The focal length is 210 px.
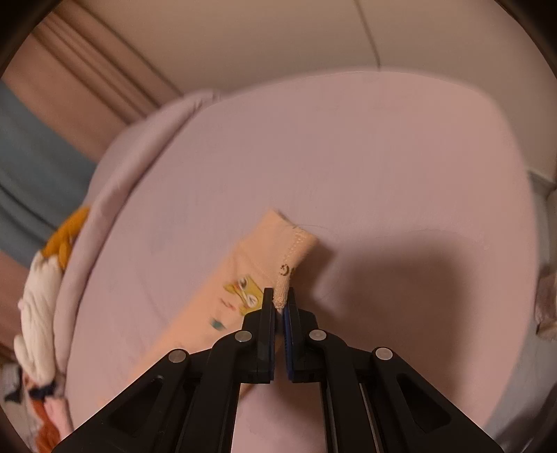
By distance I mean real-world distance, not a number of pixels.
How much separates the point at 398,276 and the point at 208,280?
141mm

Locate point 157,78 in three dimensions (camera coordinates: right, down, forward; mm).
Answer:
(-749, -1001, 891)

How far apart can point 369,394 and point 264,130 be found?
0.265 meters

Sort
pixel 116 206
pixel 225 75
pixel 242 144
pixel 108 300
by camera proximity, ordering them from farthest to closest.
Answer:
pixel 225 75, pixel 116 206, pixel 108 300, pixel 242 144

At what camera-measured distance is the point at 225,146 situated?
0.267 m

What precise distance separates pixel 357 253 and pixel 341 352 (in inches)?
2.72

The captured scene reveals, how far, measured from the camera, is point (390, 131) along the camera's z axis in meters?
0.146

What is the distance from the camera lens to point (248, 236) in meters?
0.166

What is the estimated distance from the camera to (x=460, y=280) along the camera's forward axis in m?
0.086

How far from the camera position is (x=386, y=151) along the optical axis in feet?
0.461

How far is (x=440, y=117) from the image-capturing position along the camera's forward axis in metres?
0.127

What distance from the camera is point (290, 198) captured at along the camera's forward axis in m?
0.166

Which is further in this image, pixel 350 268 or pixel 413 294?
pixel 350 268

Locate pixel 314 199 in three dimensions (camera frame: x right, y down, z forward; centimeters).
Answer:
(2.7, -2.9, 15.4)

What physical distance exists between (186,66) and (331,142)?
3.950 feet

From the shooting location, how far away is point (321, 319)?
0.119 m

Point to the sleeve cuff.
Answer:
(288, 254)

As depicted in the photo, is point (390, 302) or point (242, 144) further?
point (242, 144)

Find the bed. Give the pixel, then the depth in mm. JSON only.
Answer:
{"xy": [348, 156], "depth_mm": 156}
